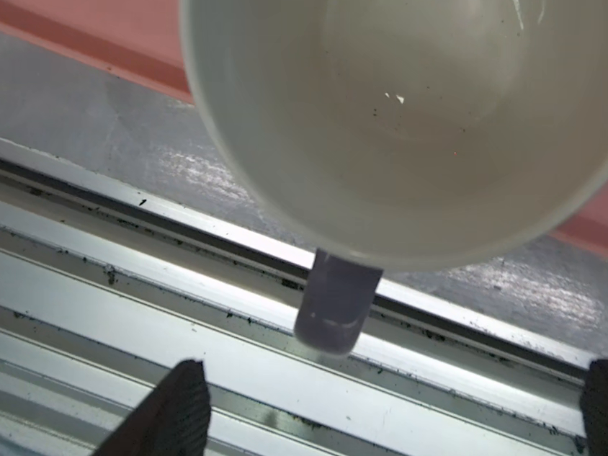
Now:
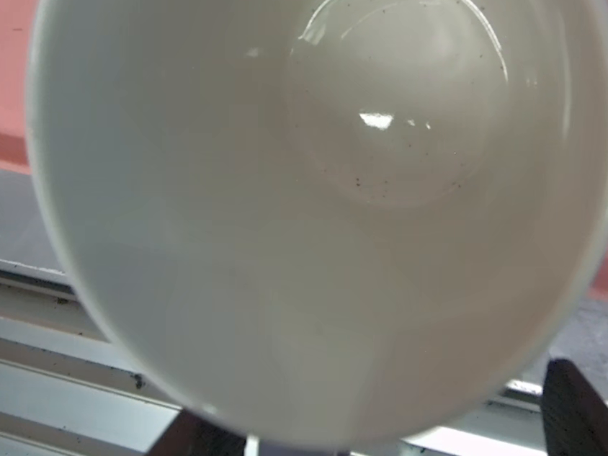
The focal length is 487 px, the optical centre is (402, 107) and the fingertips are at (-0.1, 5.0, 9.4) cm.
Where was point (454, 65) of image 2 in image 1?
[478, 25]
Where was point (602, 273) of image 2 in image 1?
[568, 223]
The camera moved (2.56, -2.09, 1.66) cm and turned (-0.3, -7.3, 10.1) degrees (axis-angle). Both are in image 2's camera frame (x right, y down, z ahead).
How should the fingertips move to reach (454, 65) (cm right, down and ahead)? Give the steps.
Same point in image 1: (478, 25)
Lens distortion: small
Without the rotation = (478, 25) rotated by (0.3, 7.3, -10.1) degrees = (527, 2)
Shift in x = 527 - 454 = 73 px
Pixels from centre = 527 - 402 = 125 px
Depth = (focal length * move right - pixels from centre * move ahead) / shift = (487 * 2.56 - 125 * 1.66) / 73 = (1246.72 - 207.5) / 73 = 1039.22 / 73 = 14.2 cm
Right of the camera = (x - centre x) * depth / focal length = (454 - 402) * 14.2 / 487 = 1.5 cm
Down from the camera = (y - centre y) * depth / focal length = (65 - 107) * 14.2 / 487 = -1.2 cm
Offset = (right, down, depth) - fingertips = (1.5, -1.2, 14.2) - (-0.1, 5.0, 9.4) = (1.6, -6.2, 4.8) cm
Between the fingers? no
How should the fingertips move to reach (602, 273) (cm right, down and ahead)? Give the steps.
Same point in image 1: (568, 223)
Lens distortion: small
Without the rotation = (568, 223) rotated by (0.3, 7.3, -10.1) degrees = (659, 189)
Shift in y = 189 - 273 = -84 px
Pixels from centre = 189 - 107 = 82 px
Depth = (focal length * move down - pixels from centre * move ahead) / shift = (487 * (-2.09) - 82 * 1.66) / (-84) = (-1017.83 - 136.12) / (-84) = -1153.95 / (-84) = 13.7 cm
Right of the camera: about 5.7 cm
Down from the camera: about 4.4 cm
Offset = (right, down, depth) - fingertips = (5.7, 4.4, 13.7) - (-0.1, 5.0, 9.4) = (5.8, -0.6, 4.3) cm
Between the fingers? no
